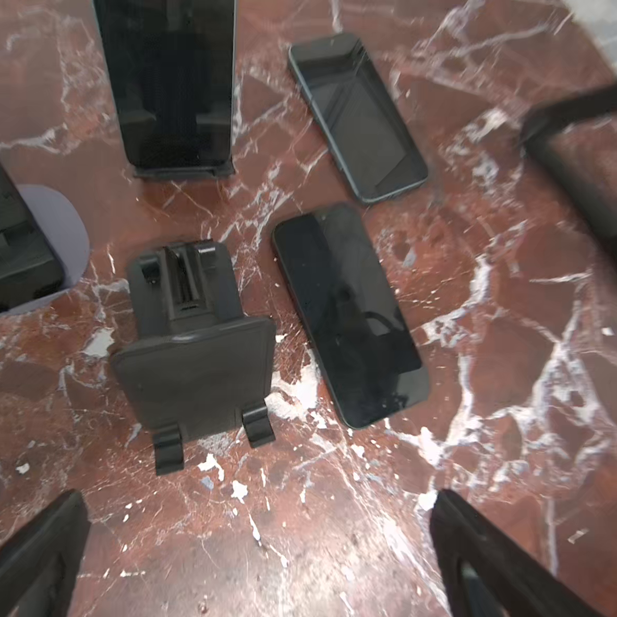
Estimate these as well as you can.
Of the gripper's right or left sides in the wrist camera view, which one has the black phone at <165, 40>?
1: right
2: left
2
To tow the black stand at <206, 383> toward the nearer side edge of the picture, do you pull it right?
1: no
2: yes
1
Suppose the arm on whichever side of the frame is closer handles the black phone. Is that the left-side arm?
1: yes
2: no
1
If a hand at the photo's centre retreats from the black stand at <206, 383>, does it go right or left?
1: left
2: right
2
